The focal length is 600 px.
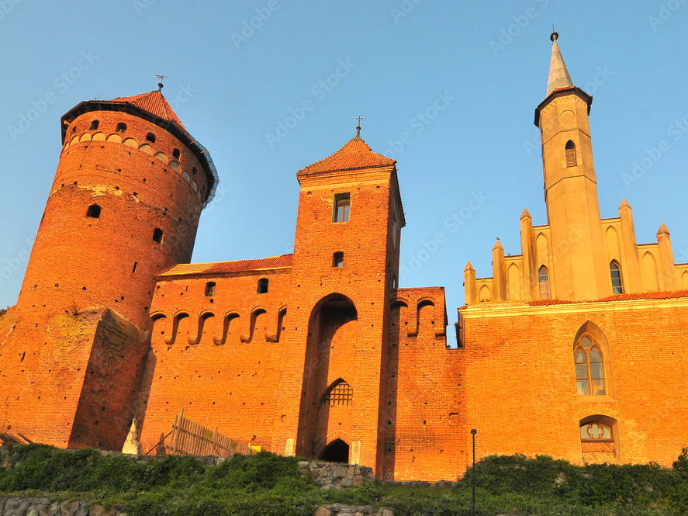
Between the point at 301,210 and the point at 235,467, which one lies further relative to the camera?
the point at 301,210

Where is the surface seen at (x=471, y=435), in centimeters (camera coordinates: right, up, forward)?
(389, -543, 1837)

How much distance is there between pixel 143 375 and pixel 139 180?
827cm

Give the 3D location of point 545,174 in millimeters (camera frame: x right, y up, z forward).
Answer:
(7481, 3076, 22223)

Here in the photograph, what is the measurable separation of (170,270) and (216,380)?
567 cm

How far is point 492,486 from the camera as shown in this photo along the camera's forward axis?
53.9 feet

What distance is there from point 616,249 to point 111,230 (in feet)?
62.0

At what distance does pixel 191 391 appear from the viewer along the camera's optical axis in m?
22.7

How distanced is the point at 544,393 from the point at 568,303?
2.91 meters

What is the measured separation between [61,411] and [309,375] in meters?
8.24

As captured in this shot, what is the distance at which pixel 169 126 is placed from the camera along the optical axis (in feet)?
91.1

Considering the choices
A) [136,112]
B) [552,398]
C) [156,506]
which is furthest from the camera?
[136,112]

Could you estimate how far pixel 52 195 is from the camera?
25547 mm

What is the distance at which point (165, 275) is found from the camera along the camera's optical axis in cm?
2516

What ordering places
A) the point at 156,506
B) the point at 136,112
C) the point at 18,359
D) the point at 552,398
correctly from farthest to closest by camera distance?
the point at 136,112, the point at 18,359, the point at 552,398, the point at 156,506

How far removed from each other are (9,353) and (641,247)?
22009 mm

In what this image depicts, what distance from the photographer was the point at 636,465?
15.6 meters

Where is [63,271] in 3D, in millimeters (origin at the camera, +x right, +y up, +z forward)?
(-10622, -532, 23078)

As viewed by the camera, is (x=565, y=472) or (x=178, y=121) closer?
(x=565, y=472)

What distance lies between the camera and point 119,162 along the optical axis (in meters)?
25.7

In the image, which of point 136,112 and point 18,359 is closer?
point 18,359

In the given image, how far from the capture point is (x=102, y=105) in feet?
88.1

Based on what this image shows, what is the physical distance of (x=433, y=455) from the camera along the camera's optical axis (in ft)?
63.8
